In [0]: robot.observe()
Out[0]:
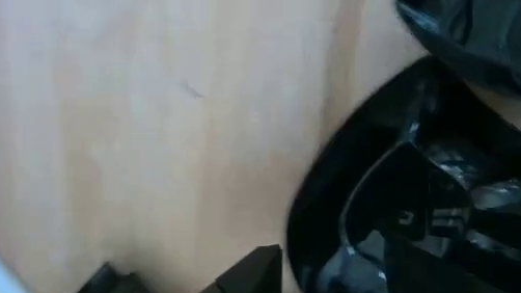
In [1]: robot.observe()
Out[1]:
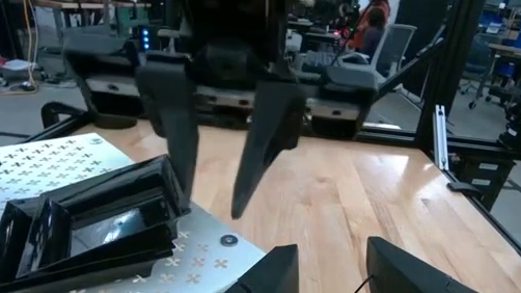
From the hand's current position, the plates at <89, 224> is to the left.
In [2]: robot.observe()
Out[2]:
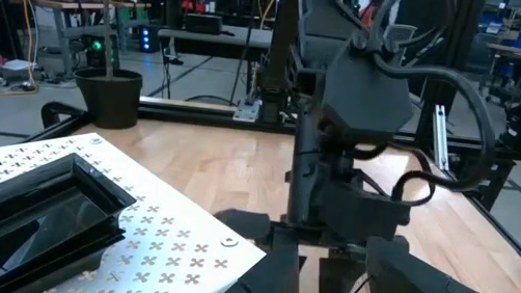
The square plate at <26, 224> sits 14.3 cm from the camera.
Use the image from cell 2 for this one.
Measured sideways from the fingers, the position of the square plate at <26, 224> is 12.7 cm left.
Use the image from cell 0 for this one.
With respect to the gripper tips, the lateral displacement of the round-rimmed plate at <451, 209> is 4.7 cm right.
